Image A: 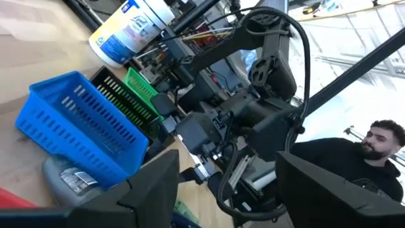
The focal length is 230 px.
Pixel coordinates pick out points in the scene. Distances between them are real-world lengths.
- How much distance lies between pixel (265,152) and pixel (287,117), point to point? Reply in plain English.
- 2.2 inches
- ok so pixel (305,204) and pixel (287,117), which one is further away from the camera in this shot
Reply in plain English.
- Pixel (287,117), it's more distant.
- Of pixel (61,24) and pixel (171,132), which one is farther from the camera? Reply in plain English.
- Pixel (61,24) is the farther one.
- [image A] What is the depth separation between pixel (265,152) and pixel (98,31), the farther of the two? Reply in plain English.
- Close to 12.5 inches.
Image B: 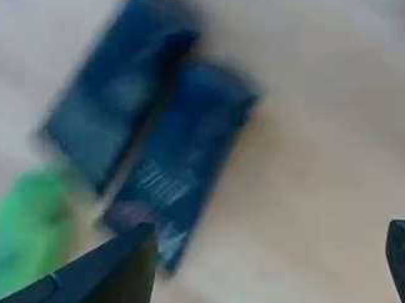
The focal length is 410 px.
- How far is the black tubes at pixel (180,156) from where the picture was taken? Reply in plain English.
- Its depth is about 5.9 inches.
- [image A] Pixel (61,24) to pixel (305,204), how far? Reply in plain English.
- Just about 25.7 inches.
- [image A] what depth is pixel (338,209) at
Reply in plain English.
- Depth: 2.5 inches.
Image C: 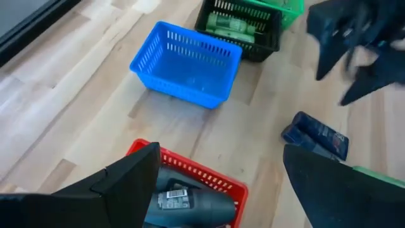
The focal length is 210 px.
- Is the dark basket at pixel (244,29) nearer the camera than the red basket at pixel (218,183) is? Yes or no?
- no
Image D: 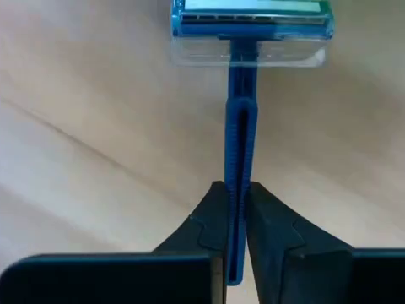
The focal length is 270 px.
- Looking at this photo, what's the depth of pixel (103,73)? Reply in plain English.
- 5.4 inches or so.
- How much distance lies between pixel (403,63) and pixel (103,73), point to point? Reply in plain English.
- The distance is about 5.3 inches.
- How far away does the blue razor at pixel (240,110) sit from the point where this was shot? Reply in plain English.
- 3.8 inches, roughly.
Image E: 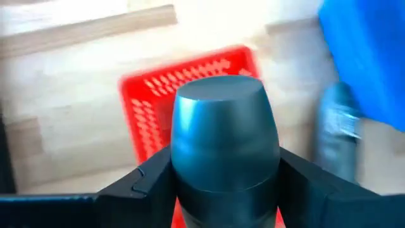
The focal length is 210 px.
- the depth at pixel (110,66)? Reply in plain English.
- Its depth is about 8.8 inches.
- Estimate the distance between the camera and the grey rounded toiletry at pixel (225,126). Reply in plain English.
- I'd say 2.6 inches.
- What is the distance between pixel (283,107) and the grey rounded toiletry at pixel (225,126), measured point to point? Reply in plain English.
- Roughly 7.5 inches.
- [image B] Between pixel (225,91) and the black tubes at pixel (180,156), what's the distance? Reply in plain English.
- Looks like 1.1 inches.
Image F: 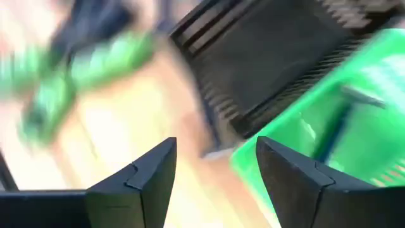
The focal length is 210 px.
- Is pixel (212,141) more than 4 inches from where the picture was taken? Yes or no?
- yes
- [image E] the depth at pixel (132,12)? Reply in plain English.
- Roughly 8.9 inches from the viewpoint.
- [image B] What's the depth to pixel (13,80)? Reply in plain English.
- Roughly 8.3 inches.
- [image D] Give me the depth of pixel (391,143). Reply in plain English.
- The depth is 4.7 inches.
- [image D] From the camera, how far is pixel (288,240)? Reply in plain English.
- It's roughly 2.4 inches from the lens.
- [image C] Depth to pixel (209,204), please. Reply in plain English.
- Close to 9.3 inches.
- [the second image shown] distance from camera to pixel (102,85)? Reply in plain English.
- I'd say 6.3 inches.
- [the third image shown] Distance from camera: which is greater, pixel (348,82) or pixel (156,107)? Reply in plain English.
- Pixel (348,82), it's more distant.
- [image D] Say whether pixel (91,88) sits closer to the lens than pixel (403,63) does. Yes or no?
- no
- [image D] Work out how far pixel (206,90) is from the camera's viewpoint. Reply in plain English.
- I'd estimate 5.0 inches.
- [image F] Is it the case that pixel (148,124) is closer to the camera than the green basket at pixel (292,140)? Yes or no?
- no
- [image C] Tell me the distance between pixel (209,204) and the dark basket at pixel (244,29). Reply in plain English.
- I'd say 13.4 inches.
